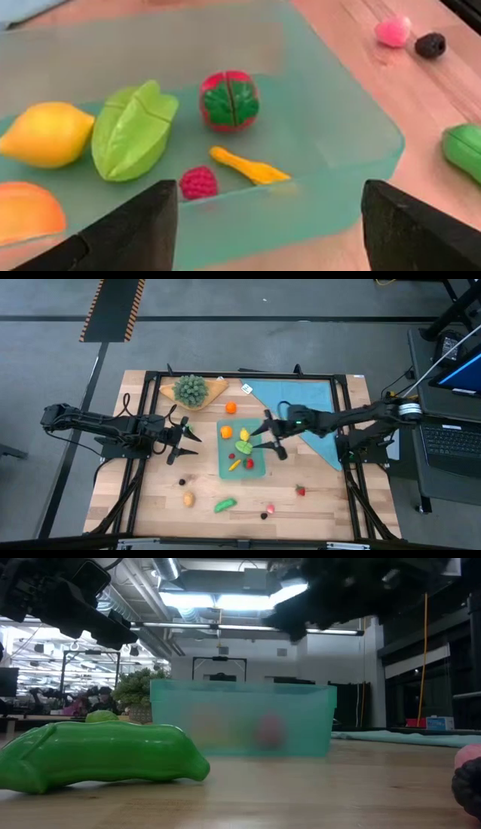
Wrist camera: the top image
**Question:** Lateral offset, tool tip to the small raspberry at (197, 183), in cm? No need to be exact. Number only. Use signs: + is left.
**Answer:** 3

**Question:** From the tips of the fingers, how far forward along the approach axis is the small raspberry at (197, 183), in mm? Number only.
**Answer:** 146

